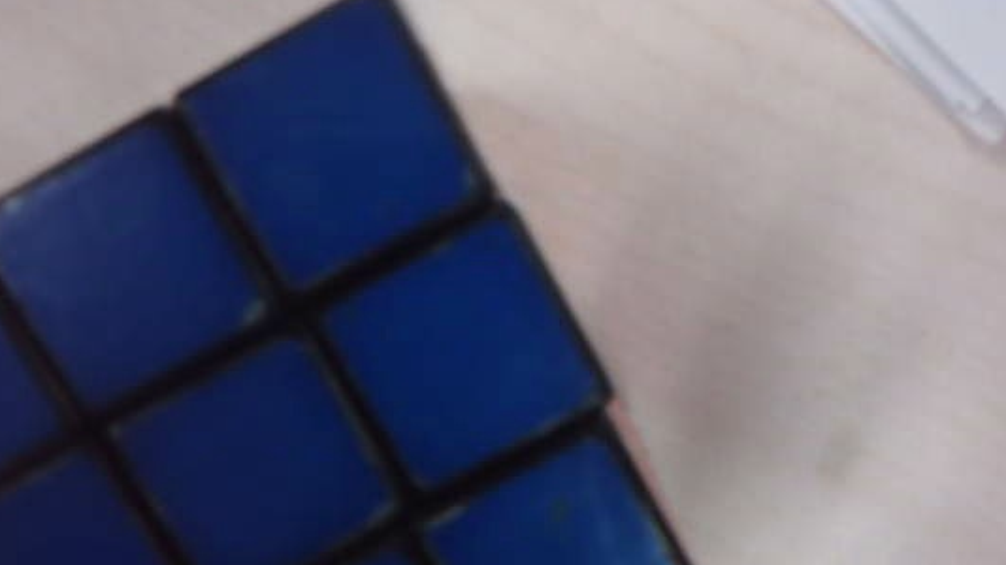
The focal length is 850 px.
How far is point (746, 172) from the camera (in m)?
0.123
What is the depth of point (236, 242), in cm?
6.5
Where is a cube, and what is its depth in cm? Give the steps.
Pixel: (255, 464)
Edges: (166, 521), (352, 416)
Span in pixels = √((352 − 166)² + (521 − 416)²) = 214 px
Real span ≈ 1.7 cm
Distance = focal length × real span ÷ span in pixels = 850 × 1.7 ÷ 214 = 6.8 cm
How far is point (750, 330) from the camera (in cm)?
12.7
